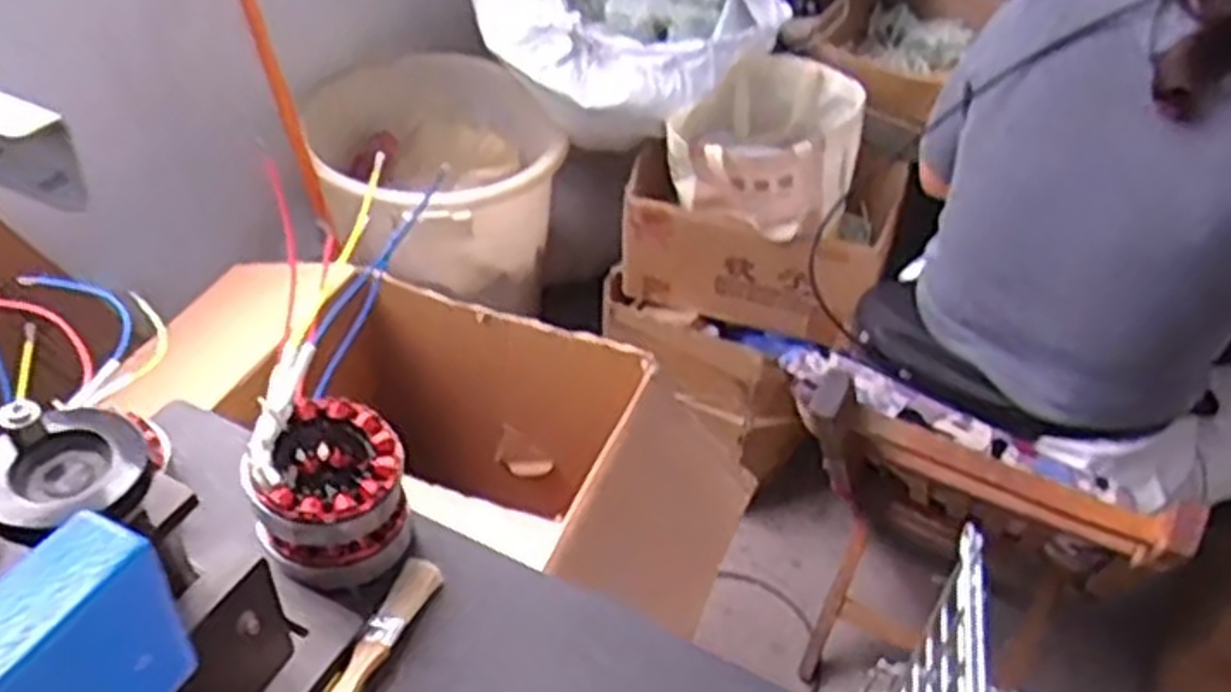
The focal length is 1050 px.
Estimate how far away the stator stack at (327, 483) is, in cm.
61.9
